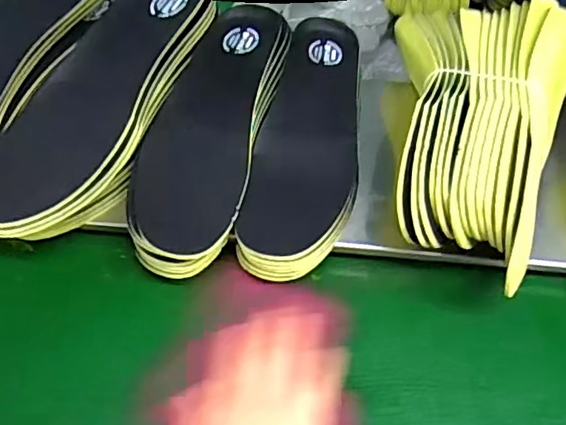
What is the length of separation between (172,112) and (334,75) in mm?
169

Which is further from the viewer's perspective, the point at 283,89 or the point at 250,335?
the point at 283,89

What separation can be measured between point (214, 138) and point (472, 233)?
0.243 m

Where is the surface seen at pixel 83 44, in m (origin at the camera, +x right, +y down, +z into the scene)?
(-0.185, -0.157, 0.531)

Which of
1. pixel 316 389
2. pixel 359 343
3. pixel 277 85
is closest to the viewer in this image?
pixel 316 389

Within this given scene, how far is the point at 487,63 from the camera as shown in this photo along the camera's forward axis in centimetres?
55.3

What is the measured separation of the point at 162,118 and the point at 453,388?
35.2cm

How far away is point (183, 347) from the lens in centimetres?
51.3

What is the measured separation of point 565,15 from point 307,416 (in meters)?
0.454

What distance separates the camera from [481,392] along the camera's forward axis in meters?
0.469

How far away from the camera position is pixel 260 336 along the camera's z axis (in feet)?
1.560

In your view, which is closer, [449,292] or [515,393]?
[515,393]

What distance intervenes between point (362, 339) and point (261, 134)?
213 mm

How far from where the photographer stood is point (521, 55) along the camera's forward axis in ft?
1.761

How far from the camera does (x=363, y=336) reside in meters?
0.497

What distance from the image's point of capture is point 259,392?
43.7 centimetres

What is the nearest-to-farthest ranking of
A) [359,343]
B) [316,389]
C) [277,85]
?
[316,389] → [359,343] → [277,85]

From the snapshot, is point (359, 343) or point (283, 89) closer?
point (359, 343)

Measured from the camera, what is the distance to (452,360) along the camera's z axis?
486 millimetres

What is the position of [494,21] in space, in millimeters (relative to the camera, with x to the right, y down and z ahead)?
(222, -200, 599)

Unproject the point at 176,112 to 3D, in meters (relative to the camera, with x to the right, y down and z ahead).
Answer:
(-0.101, -0.094, 0.542)

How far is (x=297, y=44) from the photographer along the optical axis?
23.11 inches

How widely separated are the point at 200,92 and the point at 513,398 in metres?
0.389
